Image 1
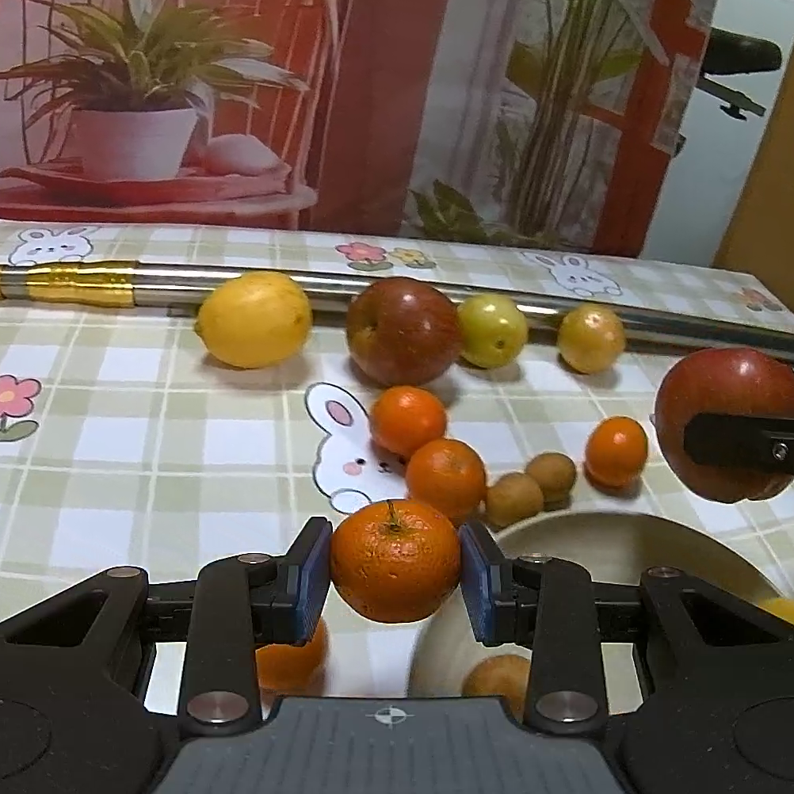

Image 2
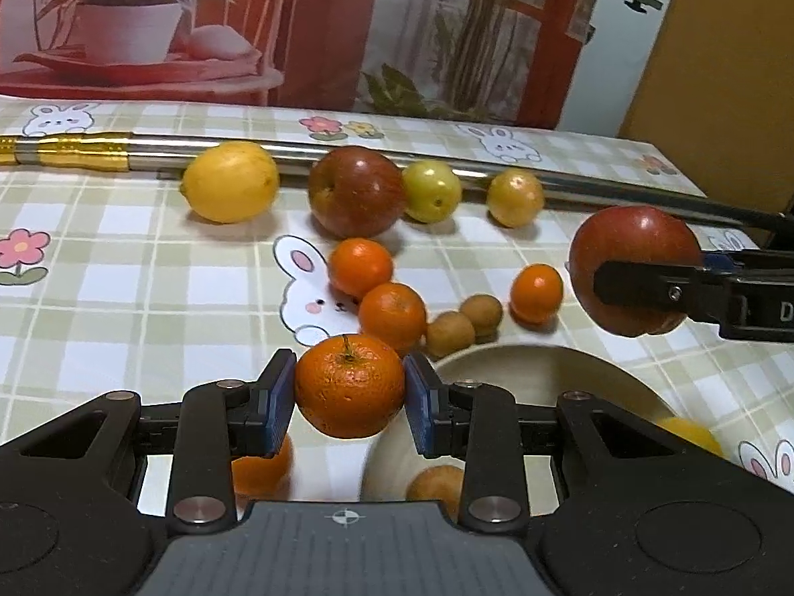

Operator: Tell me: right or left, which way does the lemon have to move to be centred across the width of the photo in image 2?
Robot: right
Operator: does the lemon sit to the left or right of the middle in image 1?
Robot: left
